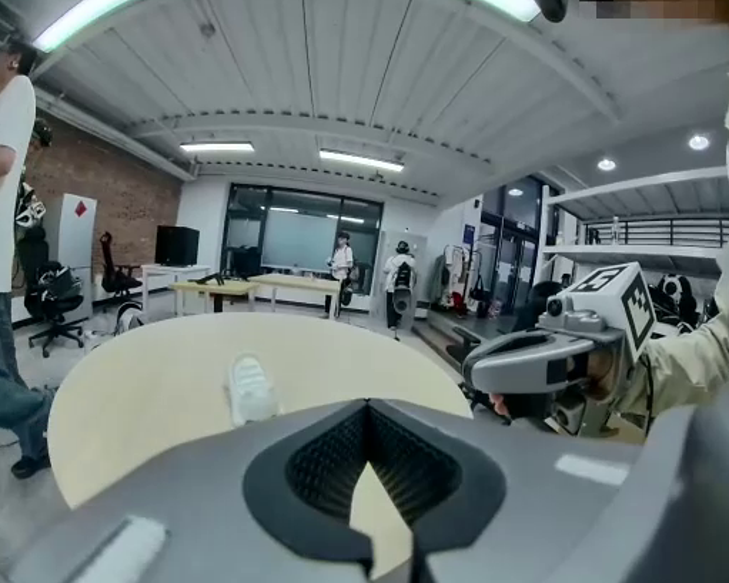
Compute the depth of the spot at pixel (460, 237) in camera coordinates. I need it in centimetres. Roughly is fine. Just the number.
505

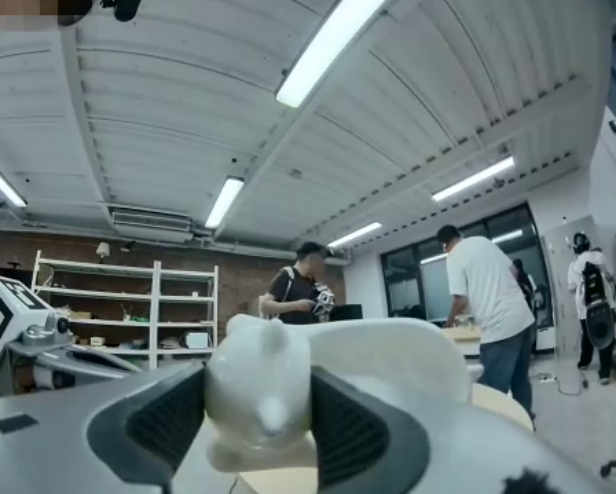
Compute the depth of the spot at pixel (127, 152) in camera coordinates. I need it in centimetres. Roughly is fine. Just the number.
175

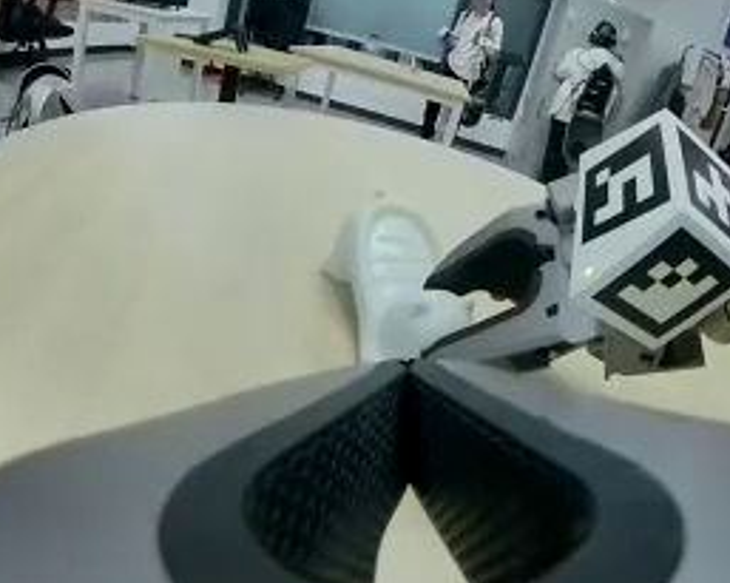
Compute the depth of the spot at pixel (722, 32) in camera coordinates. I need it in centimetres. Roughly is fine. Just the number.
322

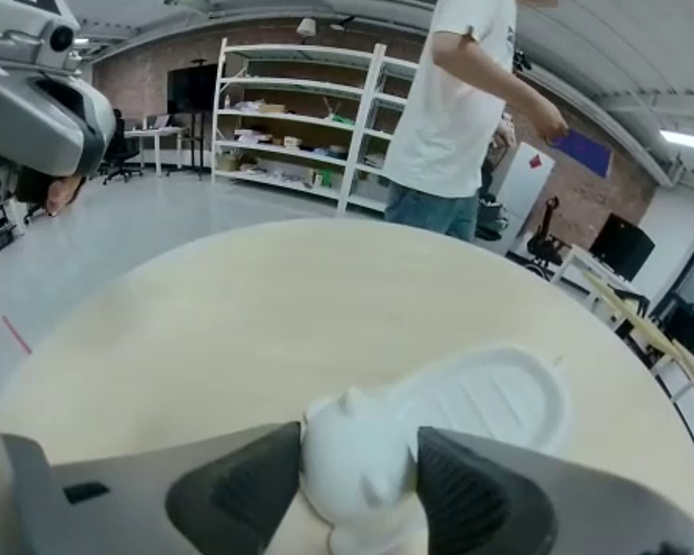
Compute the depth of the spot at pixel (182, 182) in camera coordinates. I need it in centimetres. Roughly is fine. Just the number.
312

